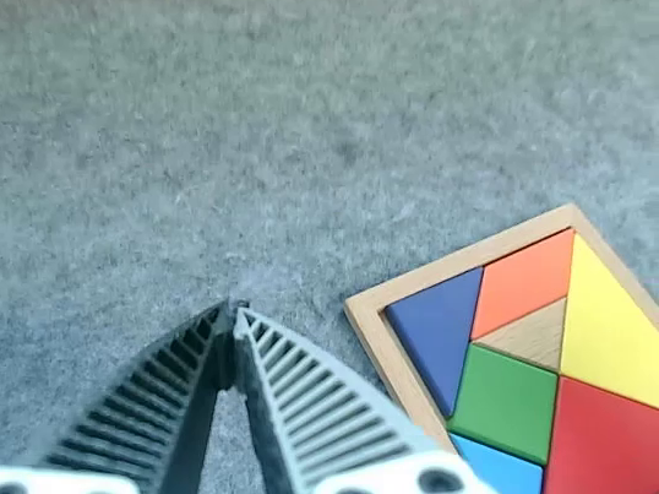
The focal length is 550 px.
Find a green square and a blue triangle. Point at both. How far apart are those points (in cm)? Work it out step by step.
Green square: pixel (505, 395), depth ≈ 21.2 cm
Blue triangle: pixel (431, 321), depth ≈ 22.5 cm
Difference in the image plane ≈ 3.5 cm
Depth difference = 22.5 − 21.2 = 1.3 cm
Total distance = √(difference in the image plane² + depth difference²) = √(3.5² + 1.3²) = 3.7 cm
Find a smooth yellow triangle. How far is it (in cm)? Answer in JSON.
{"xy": [611, 340], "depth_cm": 22.4}
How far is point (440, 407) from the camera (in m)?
0.210
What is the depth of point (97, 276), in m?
0.239
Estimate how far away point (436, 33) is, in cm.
31.7
